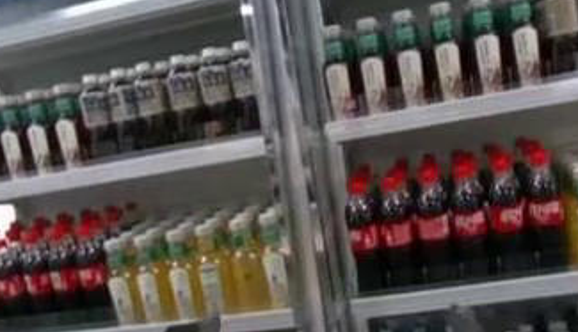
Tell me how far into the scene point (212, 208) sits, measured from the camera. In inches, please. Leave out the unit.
60.8
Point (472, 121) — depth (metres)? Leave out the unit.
1.390
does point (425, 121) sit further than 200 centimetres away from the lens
no
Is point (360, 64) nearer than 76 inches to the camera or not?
yes
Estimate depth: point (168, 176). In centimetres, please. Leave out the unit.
160.0
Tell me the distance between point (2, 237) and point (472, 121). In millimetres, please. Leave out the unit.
1217
